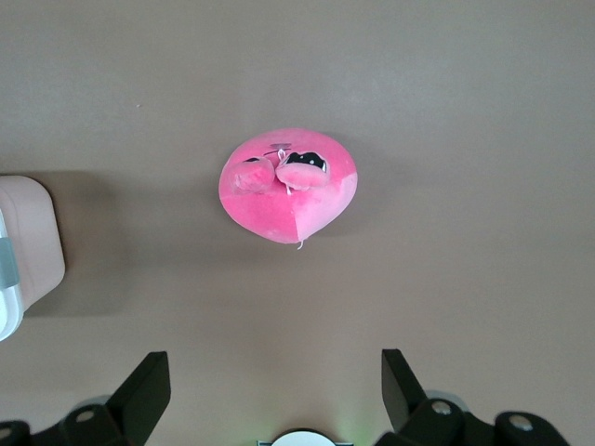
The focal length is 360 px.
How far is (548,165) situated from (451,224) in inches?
6.48

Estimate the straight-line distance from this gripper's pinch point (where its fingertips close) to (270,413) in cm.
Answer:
59.0

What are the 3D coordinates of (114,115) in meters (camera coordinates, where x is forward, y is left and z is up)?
(0.543, 0.281, 0.166)

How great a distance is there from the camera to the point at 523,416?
0.310 ft

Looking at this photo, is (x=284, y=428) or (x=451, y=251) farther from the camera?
(x=284, y=428)

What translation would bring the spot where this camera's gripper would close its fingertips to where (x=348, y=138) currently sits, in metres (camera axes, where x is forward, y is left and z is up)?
(0.374, -0.083, 0.188)

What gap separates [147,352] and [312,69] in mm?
559

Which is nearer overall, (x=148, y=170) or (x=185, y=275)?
(x=148, y=170)

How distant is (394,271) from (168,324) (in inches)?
15.80

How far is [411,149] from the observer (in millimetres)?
538

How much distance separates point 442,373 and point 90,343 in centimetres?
63.6

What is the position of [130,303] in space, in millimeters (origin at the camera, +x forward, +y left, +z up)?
(624, 295, -138)

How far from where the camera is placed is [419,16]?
49.1 centimetres

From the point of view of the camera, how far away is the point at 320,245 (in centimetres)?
58.4

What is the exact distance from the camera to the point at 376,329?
618 mm

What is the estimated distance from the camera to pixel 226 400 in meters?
0.67

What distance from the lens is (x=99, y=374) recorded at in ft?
2.18

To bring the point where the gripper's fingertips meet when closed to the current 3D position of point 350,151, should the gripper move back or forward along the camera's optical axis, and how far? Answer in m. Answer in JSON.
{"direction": "forward", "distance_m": 0.379}

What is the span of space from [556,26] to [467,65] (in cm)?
12.4

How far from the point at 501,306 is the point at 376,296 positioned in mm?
209

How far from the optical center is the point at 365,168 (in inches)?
21.59

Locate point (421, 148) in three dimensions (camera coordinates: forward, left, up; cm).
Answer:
(53.7, -18.2, 11.4)

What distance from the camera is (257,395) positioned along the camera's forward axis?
26.13 inches

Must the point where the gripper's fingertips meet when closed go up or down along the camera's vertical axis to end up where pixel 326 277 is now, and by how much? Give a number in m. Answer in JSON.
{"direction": "down", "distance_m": 0.028}

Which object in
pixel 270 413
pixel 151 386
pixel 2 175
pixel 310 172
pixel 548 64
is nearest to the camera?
pixel 151 386

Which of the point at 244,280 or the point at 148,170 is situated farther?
the point at 244,280

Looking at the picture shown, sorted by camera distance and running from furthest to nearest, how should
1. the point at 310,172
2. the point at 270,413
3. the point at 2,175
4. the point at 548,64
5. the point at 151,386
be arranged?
1. the point at 270,413
2. the point at 2,175
3. the point at 548,64
4. the point at 310,172
5. the point at 151,386
